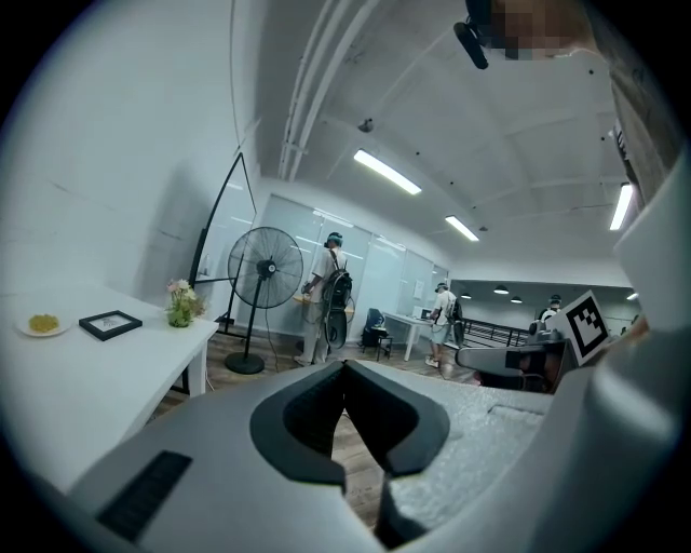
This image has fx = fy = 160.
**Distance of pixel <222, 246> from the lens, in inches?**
46.2 in.

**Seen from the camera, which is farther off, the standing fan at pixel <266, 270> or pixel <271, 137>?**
Pixel <271, 137>.

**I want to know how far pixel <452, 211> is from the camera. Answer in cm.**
366.8 cm.

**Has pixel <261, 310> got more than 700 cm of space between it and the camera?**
No.

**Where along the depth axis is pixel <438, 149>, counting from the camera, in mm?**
2362 mm.

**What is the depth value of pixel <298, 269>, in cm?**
178.9 cm.

